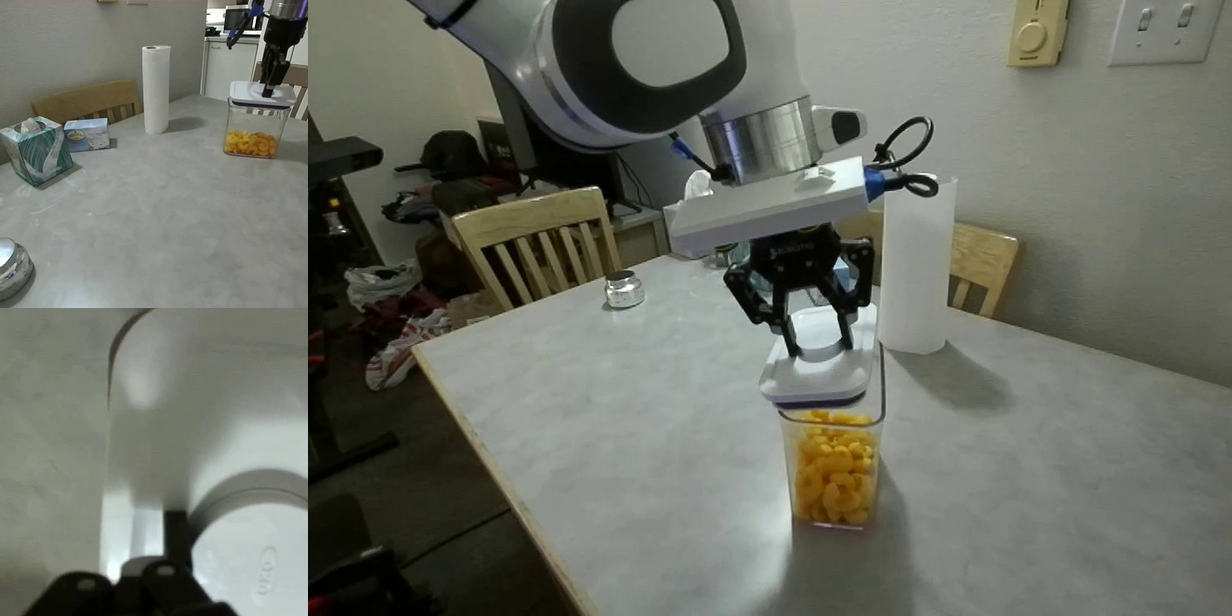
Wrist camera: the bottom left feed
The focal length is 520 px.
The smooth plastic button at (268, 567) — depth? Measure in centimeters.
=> Roughly 15.9 centimeters.
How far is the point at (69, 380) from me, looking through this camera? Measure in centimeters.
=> Its depth is about 37.3 centimeters.
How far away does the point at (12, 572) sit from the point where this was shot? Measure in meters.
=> The depth is 0.438 meters.
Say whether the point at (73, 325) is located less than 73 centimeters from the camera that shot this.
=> yes
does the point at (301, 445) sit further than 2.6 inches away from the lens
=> yes
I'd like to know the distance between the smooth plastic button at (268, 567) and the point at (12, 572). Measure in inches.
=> Close to 12.8 inches.
